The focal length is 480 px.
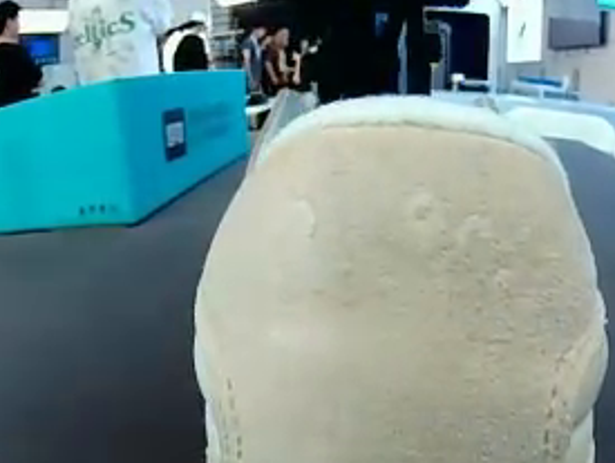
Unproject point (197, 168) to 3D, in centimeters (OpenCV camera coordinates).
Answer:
(-13.7, -7.9, 57.5)

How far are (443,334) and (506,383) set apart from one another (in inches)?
0.48

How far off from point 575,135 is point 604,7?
490 millimetres

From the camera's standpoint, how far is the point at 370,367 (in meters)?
0.067

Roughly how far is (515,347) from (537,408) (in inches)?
0.40

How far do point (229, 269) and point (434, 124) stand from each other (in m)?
0.041

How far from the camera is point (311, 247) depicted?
0.238ft

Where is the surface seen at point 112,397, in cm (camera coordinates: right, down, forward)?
(-9.2, 7.1, 19.5)

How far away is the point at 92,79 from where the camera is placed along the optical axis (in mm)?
1646

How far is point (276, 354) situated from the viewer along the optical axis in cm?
7.3

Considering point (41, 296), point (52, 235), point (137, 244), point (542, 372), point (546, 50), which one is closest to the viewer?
point (542, 372)

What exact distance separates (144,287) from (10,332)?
0.100m

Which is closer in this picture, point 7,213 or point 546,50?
point 7,213

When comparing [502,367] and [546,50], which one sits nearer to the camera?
[502,367]

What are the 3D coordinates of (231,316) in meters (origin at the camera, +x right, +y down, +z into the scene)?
(-0.013, 0.014, 0.078)

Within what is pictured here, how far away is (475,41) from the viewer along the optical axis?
17.688 feet

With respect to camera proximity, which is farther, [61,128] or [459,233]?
[61,128]

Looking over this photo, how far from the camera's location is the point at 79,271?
1.124 feet

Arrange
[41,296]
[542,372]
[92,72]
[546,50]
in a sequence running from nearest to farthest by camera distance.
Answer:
[542,372], [41,296], [92,72], [546,50]

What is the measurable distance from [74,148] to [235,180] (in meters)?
0.219

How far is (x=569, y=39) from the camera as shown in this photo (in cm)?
496.1

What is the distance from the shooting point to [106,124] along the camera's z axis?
40.6cm

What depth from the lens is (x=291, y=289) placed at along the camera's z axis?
2.87 inches
